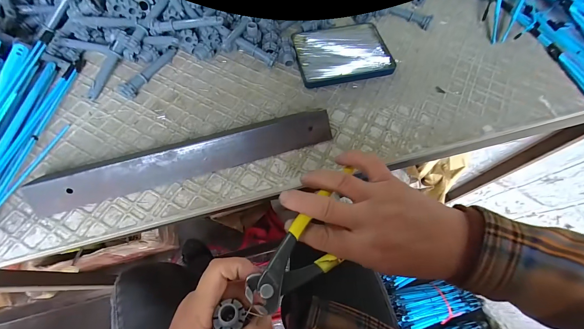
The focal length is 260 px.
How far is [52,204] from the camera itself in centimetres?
26.0

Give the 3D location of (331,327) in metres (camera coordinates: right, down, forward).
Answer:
(0.057, 0.236, 0.373)

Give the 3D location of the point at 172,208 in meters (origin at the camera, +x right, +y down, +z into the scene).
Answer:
(-0.126, 0.046, 0.271)

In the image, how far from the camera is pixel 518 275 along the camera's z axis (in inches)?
7.12

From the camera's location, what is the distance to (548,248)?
181 millimetres

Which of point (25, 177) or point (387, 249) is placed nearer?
point (387, 249)

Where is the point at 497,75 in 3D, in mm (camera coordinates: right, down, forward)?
(286, -124, 358)

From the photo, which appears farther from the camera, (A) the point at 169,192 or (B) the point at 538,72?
(B) the point at 538,72

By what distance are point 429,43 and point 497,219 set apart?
11.50 inches

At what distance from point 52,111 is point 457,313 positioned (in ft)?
3.716

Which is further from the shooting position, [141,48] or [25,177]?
[141,48]

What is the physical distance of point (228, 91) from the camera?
337mm

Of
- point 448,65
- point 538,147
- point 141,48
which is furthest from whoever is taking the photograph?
point 538,147

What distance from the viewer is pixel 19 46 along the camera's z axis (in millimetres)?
292

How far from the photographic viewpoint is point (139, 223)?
0.262 meters

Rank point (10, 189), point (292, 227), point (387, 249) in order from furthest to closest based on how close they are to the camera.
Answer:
point (10, 189)
point (292, 227)
point (387, 249)

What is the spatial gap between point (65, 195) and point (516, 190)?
0.955 m

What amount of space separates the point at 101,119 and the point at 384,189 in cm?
33.2

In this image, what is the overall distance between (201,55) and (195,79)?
1.29 inches

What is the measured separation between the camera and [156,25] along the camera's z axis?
328mm

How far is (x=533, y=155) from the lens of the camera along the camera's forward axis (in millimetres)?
642

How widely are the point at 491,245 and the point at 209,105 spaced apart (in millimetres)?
315

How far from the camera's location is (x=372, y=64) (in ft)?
1.164
